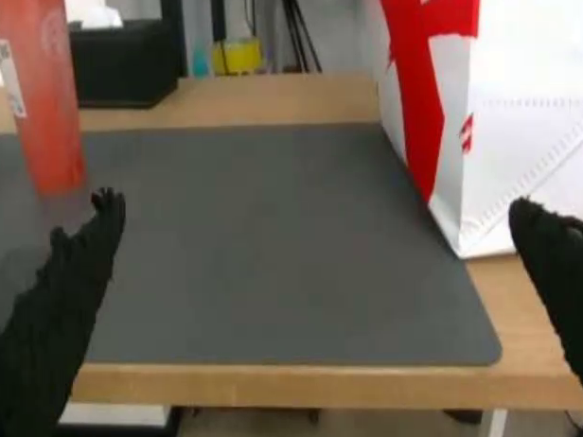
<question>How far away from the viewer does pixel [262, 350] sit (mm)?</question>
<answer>300 mm</answer>
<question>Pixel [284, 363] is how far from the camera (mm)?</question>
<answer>292 mm</answer>
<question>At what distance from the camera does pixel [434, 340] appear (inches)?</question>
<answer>12.1 in</answer>
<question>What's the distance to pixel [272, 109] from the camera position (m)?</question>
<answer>0.717 m</answer>
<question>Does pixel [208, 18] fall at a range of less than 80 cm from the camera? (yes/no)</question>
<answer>No</answer>
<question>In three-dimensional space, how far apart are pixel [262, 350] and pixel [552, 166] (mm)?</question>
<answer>243 mm</answer>
